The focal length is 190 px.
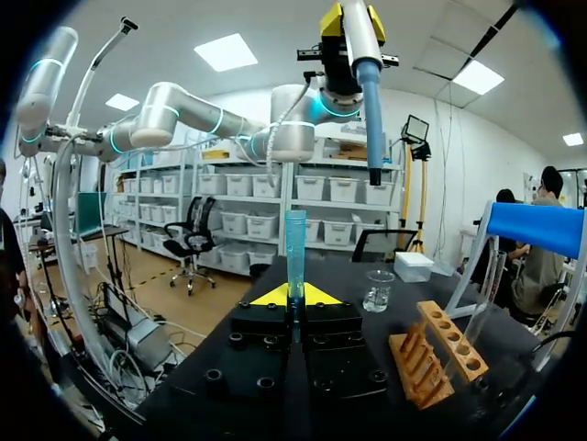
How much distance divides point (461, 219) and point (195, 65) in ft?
13.785

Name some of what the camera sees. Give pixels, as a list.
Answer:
- upright test tube (293, 249)

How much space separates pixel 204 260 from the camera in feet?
7.208

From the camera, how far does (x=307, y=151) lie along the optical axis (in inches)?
15.35

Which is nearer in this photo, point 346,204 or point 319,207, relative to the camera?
point 346,204

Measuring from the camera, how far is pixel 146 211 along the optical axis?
7.693 feet

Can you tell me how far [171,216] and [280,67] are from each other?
2405 mm

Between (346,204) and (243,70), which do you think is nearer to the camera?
(346,204)

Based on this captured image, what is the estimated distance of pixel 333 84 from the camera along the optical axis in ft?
0.828

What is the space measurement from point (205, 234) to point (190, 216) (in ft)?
1.368

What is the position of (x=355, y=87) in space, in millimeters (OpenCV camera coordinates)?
(94, -205, 254)

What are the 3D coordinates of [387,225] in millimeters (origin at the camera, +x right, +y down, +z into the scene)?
(1074, 126, 2126)

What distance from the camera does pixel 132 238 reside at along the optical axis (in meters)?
2.553

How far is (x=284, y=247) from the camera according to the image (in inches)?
78.54

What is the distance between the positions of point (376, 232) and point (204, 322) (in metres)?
1.411

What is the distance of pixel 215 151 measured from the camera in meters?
2.093

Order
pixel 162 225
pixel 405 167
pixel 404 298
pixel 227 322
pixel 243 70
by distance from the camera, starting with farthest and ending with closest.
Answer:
pixel 162 225 → pixel 243 70 → pixel 405 167 → pixel 404 298 → pixel 227 322

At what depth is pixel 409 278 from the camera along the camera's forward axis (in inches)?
20.07
